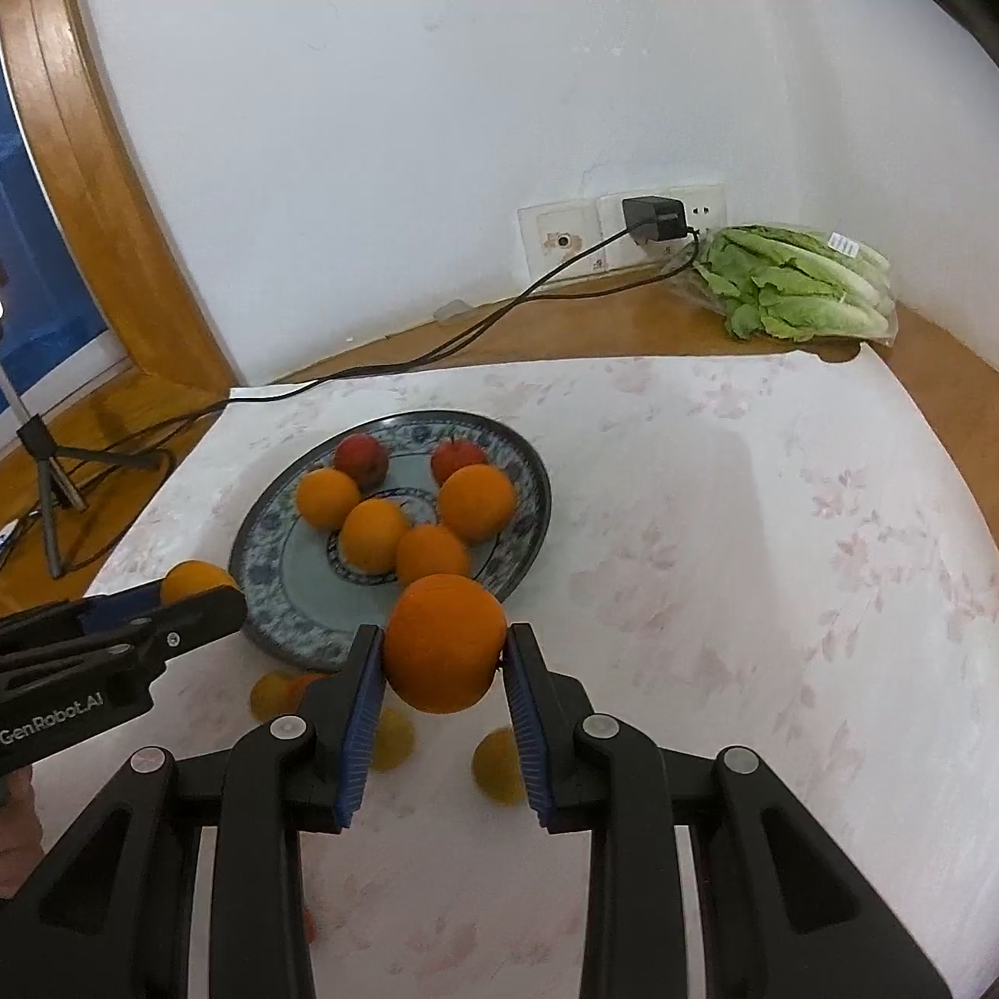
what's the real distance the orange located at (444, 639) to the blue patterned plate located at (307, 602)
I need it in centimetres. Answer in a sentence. The estimated distance from the blue patterned plate located at (307, 602) to the orange located at (444, 639) is 14.1 cm.
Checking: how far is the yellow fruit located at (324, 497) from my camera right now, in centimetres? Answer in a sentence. The estimated depth of the yellow fruit located at (324, 497) from the camera is 24.2 cm.
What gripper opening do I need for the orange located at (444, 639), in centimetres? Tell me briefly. The orange located at (444, 639) is roughly 2.7 cm across.
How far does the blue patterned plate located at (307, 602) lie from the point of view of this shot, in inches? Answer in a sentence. From the lens, the blue patterned plate located at (307, 602) is about 8.9 in away.
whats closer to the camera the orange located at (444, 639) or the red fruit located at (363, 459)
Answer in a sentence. Of the orange located at (444, 639) and the red fruit located at (363, 459), the lower depth value goes to the orange.
